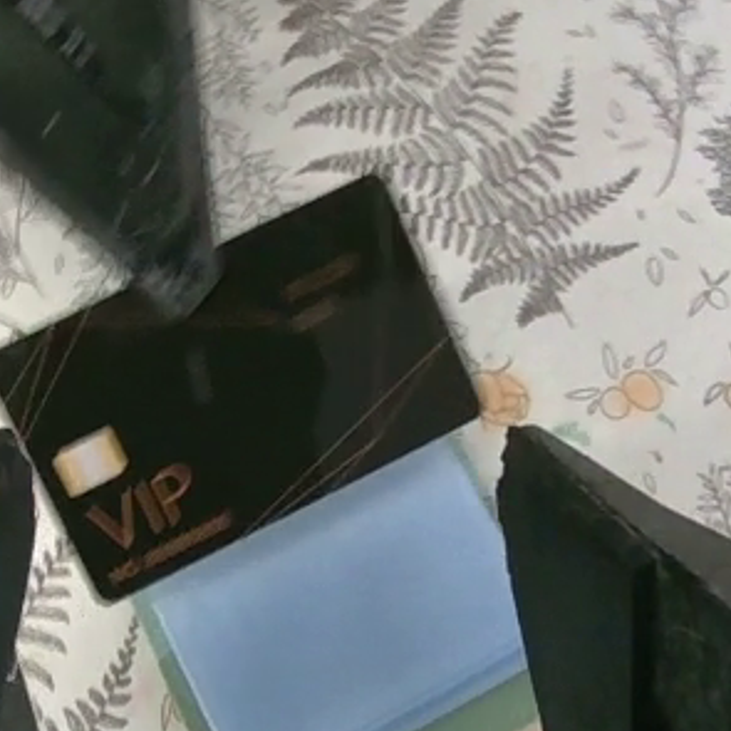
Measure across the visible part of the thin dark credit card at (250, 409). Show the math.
Real span ≈ 4.3 cm
Endpoints: (199, 308), (299, 507)
Span in pixels = √((299 − 199)² + (507 − 308)²) = 223 px
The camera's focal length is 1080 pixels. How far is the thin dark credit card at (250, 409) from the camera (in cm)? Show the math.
Depth = focal length × real span / span in pixels = 1080 × 4.3 / 223 = 20.8 cm
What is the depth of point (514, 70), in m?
0.37
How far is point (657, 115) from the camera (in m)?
0.36
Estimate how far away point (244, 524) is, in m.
0.20
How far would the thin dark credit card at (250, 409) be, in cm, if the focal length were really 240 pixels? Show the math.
Depth = focal length × real span / span in pixels = 240 × 4.3 / 223 = 4.6 cm
